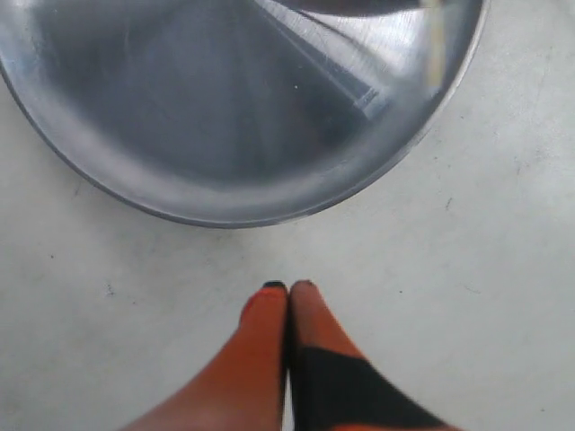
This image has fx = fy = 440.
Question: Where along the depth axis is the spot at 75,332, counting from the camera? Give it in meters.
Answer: Approximately 0.288 meters.

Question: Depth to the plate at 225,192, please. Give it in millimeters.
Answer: Approximately 255 millimeters.

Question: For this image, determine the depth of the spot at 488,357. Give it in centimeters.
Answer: Approximately 26.2 centimeters.

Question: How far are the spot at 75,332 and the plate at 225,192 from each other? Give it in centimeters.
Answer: Approximately 13.9 centimeters.

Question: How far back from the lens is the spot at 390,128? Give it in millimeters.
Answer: Approximately 242 millimeters.

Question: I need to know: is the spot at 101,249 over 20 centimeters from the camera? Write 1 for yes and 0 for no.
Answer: 1

